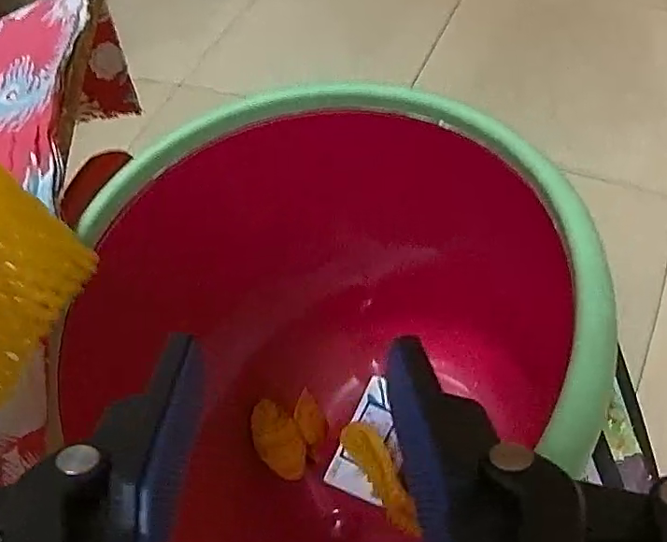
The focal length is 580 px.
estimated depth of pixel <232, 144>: 29 cm
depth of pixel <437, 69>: 101 cm
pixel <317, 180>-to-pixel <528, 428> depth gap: 5 cm
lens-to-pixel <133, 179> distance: 28 cm
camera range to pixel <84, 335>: 26 cm
